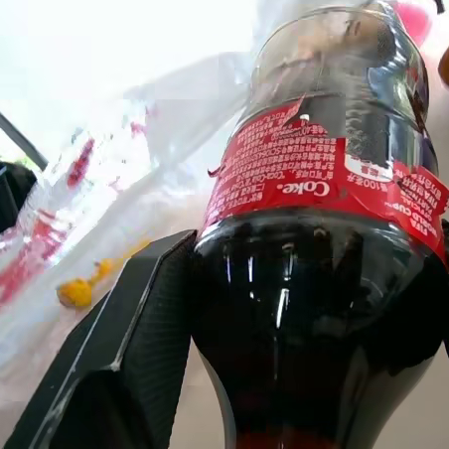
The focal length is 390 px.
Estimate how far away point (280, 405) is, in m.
0.071
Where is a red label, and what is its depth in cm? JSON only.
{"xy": [280, 163], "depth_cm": 8.0}
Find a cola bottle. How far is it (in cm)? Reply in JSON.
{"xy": [318, 264], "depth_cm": 6.7}
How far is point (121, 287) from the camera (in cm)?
6.9
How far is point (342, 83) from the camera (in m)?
0.095
